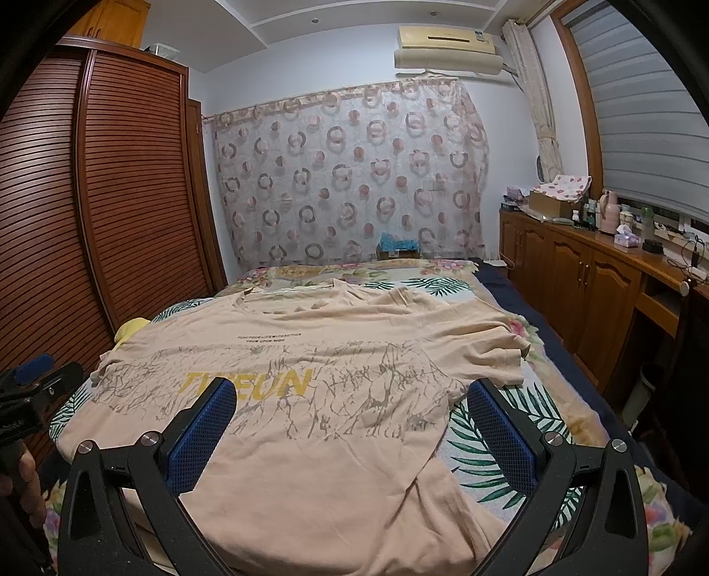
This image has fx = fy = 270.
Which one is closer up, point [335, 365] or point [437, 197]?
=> point [335, 365]
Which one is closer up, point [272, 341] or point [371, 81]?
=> point [272, 341]
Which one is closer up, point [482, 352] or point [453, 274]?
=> point [482, 352]
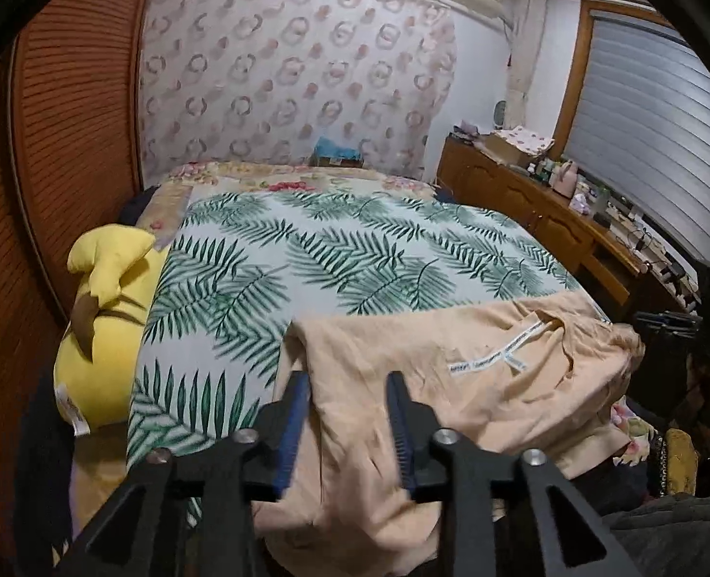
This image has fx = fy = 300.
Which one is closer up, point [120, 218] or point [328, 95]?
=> point [120, 218]
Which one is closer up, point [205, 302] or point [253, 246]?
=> point [205, 302]
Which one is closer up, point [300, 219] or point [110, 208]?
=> point [300, 219]
